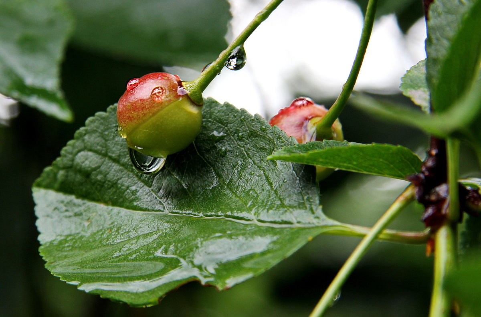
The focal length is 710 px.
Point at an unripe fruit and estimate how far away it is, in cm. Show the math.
Location: (158, 115)
Endpoints: (128, 82), (186, 146)
Span in pixels = sqrt((186 - 128)^2 + (146 - 82)^2) = 86 px
Physical span: about 1.1 cm
Depth = focal length * physical span / span in pixels = 710 * 1.1 / 86 = 9.1 cm
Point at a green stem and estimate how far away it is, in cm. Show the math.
Location: (382, 235)
Endpoints: (323, 232), (429, 238)
Span in pixels = sqrt((429 - 323)^2 + (238 - 232)^2) = 106 px
Physical span: about 1.3 cm
Depth = focal length * physical span / span in pixels = 710 * 1.3 / 106 = 8.7 cm
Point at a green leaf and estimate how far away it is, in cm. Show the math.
Location: (174, 209)
Endpoints: (37, 226), (316, 192)
Span in pixels = sqrt((316 - 37)^2 + (226 - 192)^2) = 281 px
Physical span: about 3.6 cm
Depth = focal length * physical span / span in pixels = 710 * 3.6 / 281 = 9.1 cm
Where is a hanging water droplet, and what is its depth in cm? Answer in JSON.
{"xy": [146, 162], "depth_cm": 9.8}
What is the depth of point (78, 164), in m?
0.101
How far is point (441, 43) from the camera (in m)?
0.075
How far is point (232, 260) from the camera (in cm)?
8.4
